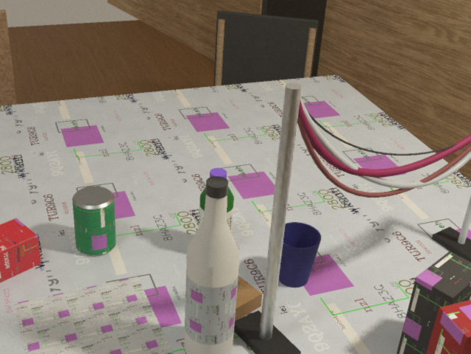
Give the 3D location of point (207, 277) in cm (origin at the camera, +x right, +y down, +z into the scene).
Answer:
(-3.8, 14.0, 92.9)

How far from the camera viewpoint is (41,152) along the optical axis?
1540 mm

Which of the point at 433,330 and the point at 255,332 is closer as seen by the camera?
the point at 433,330

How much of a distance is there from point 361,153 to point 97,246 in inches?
28.44

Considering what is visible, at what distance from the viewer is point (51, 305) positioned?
43.45 inches

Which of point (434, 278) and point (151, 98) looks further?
point (151, 98)

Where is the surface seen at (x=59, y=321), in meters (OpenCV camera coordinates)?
(-0.284, 0.232, 1.074)

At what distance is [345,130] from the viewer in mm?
1735

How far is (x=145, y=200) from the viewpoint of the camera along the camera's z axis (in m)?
1.394

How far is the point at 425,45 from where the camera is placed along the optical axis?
319.5cm

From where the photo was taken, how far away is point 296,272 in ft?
3.795

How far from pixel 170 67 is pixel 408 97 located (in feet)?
5.713

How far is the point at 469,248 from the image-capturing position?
1.290 meters

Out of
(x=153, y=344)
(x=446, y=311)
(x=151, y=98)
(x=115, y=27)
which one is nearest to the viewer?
(x=446, y=311)

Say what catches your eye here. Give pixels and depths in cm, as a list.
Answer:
- bottle (212,277): 92.9 cm

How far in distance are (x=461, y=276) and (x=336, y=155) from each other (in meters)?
0.263

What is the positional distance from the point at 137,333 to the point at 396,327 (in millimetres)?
426

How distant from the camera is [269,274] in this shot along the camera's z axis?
0.979 metres
